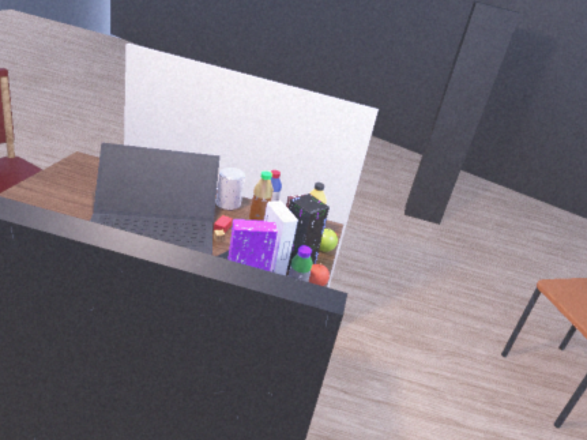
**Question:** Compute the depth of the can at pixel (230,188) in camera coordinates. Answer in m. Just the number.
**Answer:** 1.37

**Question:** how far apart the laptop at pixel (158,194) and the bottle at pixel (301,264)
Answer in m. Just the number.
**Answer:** 0.46

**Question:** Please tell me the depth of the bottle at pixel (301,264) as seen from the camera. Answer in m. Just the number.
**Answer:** 1.10

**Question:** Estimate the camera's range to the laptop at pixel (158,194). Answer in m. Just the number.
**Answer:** 1.29

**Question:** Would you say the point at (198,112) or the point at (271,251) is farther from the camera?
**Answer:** point at (198,112)

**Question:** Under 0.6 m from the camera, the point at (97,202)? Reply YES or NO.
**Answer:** NO.

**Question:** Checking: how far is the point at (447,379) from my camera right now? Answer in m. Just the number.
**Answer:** 2.09

